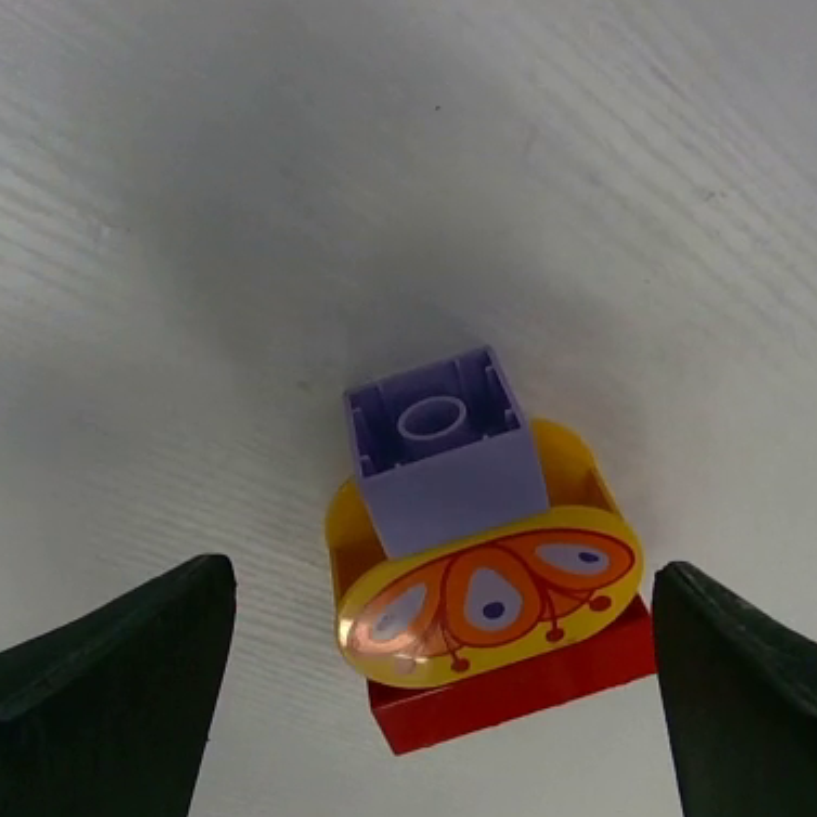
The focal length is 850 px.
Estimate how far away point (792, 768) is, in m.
0.084
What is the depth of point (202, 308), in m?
0.153
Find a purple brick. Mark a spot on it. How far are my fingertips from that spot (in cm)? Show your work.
Where the fingertips would meet: at (436, 575), depth ≈ 14.9 cm
Purple brick: at (445, 460), depth ≈ 14.5 cm
Ahead = object depth − fingertip depth = 14.5 − 14.9 = -0.4 cm
Right of the fingertips ≈ 0.2 cm
Down from the fingertips ≈ -2.0 cm
Straight-line distance = √(ahead² + right² + down²) = √((-0.4)² + 0.2² + (-2.0)²) = 2.0 cm
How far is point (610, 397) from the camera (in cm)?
18.2
